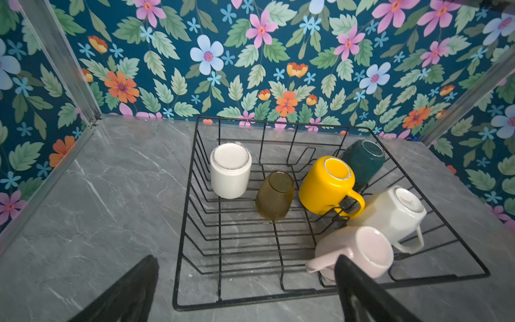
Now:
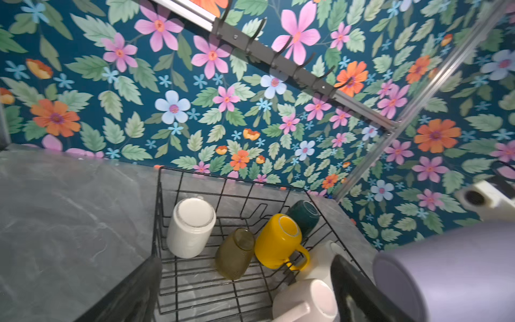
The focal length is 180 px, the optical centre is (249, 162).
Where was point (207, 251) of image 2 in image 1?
[250, 194]
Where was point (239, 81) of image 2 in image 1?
[273, 0]
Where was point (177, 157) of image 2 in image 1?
[221, 109]
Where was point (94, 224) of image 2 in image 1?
[157, 170]
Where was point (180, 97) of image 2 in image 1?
[212, 41]
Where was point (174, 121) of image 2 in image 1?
[211, 70]
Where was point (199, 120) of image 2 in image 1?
[235, 64]
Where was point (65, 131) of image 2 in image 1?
[130, 98]
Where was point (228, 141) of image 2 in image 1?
[270, 83]
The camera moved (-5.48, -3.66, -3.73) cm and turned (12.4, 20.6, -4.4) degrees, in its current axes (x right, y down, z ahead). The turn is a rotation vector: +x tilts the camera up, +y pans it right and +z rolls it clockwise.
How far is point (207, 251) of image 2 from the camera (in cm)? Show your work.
Same point in image 1: (250, 194)
Lens distortion: small, but non-square pixels can throw off triangulation
Depth ≈ 41.1 cm
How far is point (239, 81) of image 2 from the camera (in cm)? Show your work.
Same point in image 1: (273, 0)
Lens distortion: small, but non-square pixels can throw off triangulation
Depth ≈ 50.3 cm
